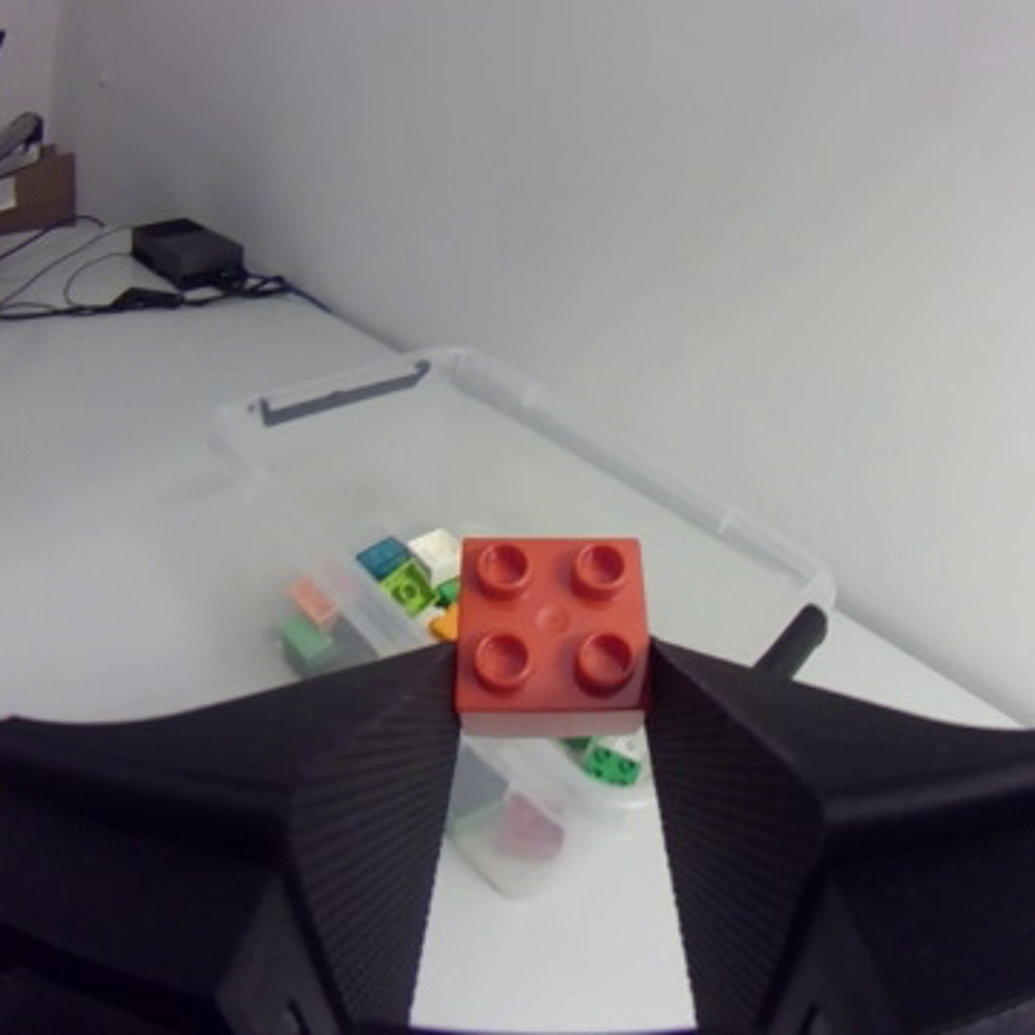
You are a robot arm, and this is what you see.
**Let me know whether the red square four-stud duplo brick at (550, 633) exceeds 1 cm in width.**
yes

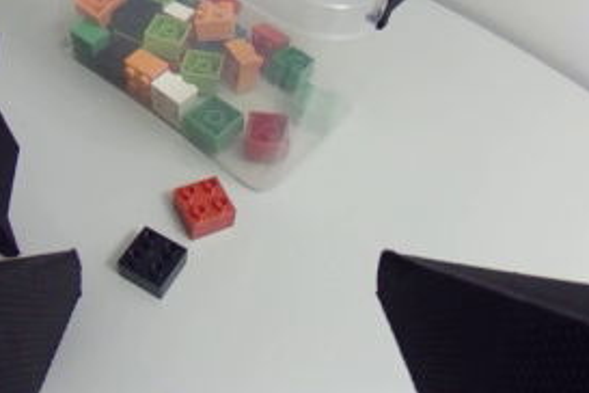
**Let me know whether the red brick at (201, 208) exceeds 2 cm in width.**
yes

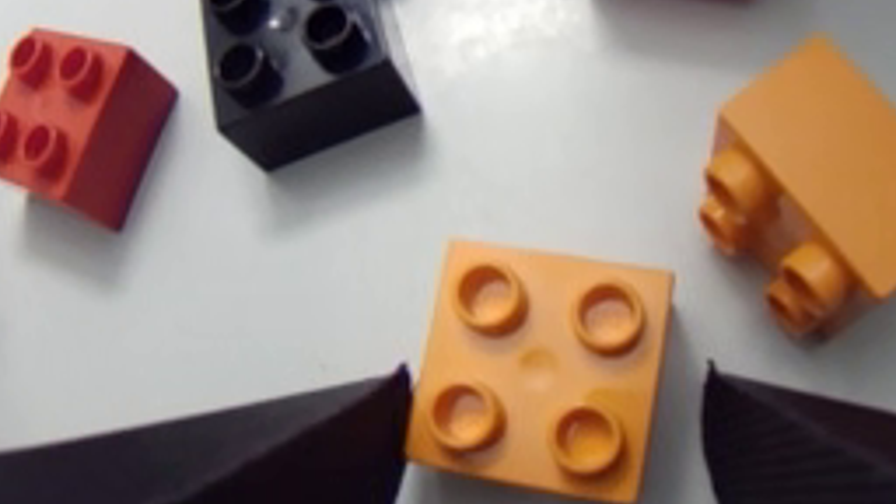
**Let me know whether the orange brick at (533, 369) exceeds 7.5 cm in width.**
no

